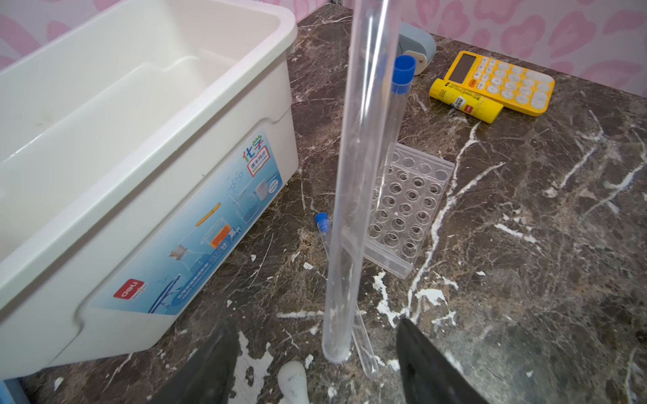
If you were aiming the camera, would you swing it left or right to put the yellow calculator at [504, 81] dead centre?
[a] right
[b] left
a
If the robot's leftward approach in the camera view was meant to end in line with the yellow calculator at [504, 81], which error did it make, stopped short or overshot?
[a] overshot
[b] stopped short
a
